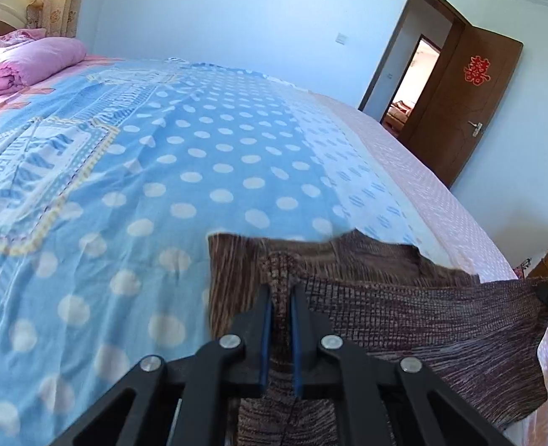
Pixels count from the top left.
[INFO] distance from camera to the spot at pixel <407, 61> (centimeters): 316
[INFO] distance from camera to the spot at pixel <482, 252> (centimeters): 46
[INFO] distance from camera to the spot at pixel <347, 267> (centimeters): 27
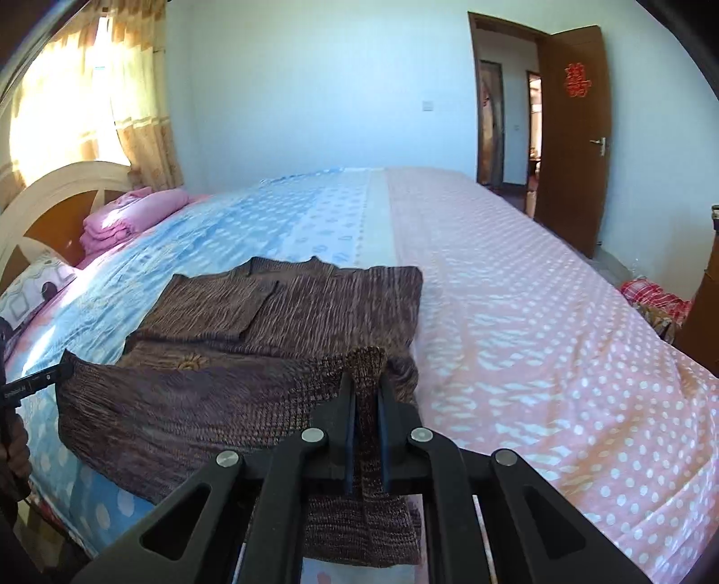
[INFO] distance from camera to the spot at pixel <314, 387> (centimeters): 15
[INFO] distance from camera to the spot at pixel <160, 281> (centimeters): 48
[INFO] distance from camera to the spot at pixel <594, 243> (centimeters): 153
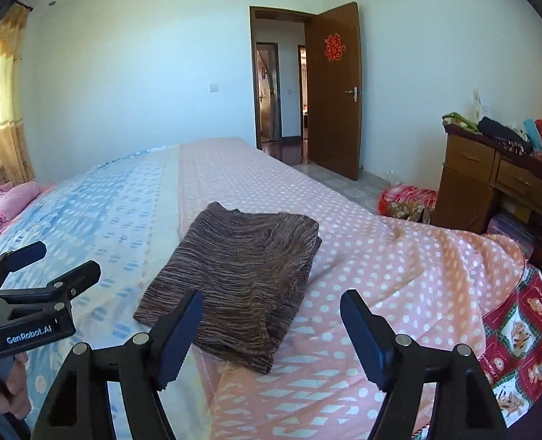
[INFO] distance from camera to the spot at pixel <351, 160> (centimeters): 228
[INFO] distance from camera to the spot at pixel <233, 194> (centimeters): 57
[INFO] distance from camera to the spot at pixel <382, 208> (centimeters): 159
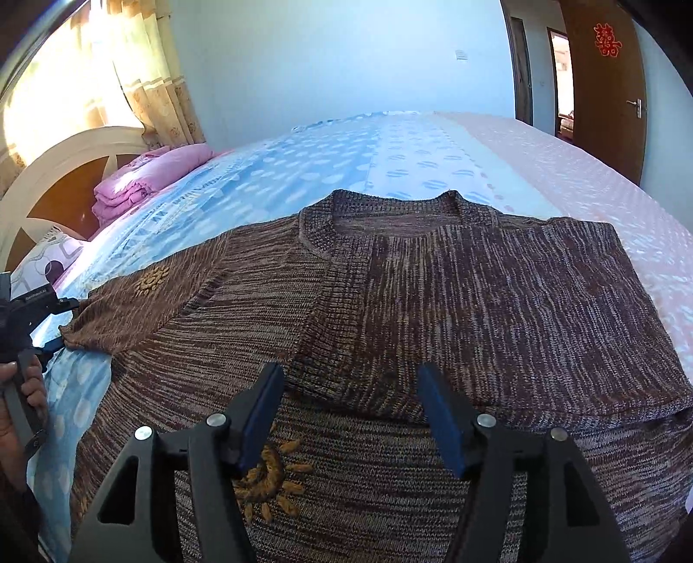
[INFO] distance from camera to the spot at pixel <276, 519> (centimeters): 8
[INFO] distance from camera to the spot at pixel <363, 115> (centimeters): 105
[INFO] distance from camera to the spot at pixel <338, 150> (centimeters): 48
